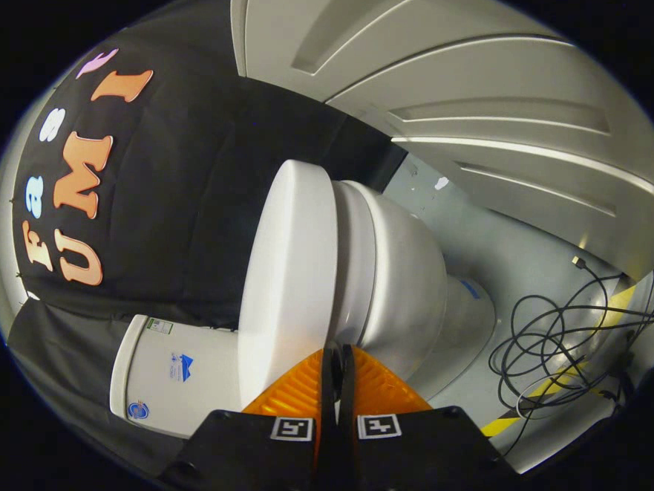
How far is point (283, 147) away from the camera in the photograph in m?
0.935

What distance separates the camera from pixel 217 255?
3.747 feet

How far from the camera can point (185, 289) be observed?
1189 mm

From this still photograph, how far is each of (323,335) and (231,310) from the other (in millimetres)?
1416

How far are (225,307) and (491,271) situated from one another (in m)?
1.393

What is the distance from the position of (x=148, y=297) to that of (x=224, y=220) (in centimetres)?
80.2

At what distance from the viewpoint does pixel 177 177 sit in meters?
0.864

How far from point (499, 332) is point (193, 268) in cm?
131.2

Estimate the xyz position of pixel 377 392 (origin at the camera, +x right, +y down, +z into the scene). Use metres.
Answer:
(0.022, 0.077, 0.088)

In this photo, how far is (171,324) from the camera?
0.532 meters

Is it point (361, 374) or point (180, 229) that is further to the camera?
point (180, 229)

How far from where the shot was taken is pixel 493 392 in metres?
0.251

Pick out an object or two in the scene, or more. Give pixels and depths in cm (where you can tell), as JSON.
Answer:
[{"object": "bowl", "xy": [401, 276], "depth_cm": 15.3}, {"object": "tank", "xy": [174, 377]}, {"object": "lid", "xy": [289, 276], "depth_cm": 13.5}]

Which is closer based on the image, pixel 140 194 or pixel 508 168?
pixel 508 168

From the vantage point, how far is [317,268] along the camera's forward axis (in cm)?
13.9

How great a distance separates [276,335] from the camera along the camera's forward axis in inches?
5.11

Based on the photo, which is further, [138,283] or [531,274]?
[138,283]

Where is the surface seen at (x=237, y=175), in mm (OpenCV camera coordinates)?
(-392, -348, 949)
